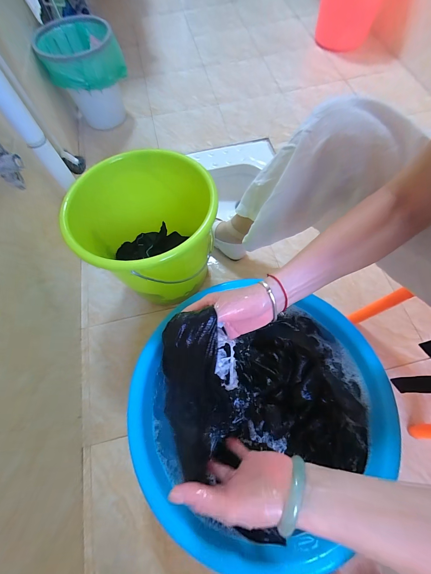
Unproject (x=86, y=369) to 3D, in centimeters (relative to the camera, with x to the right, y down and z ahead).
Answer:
(-34.9, 22.4, 65.8)

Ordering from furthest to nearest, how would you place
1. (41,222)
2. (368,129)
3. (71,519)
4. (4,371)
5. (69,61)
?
(69,61) > (41,222) > (71,519) > (4,371) > (368,129)

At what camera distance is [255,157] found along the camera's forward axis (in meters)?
0.985

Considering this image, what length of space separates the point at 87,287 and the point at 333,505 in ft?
2.549

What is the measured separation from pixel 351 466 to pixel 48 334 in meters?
0.688

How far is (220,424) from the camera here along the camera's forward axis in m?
0.488

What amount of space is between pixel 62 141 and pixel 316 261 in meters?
1.012

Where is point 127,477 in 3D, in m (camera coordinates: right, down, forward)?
(-0.206, 0.448, 0.572)

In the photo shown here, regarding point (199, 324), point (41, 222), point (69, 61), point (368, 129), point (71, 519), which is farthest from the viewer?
point (69, 61)

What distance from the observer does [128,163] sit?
547 mm

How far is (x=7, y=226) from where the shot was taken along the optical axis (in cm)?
52.0

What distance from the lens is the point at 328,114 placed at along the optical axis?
370mm

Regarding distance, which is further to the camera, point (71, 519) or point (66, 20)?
point (66, 20)

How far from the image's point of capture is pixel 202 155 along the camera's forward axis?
98.0 centimetres

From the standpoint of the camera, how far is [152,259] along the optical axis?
1.467 feet

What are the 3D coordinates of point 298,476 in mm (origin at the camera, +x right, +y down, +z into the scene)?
(86, 194, 250)

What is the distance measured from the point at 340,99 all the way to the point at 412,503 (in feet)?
1.621

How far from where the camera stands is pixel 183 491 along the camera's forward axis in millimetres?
251

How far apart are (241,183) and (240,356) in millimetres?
763

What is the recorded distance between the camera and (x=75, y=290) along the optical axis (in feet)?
2.308

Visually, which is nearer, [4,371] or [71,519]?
[4,371]

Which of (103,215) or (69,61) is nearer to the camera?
(103,215)

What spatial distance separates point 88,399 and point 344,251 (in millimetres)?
672
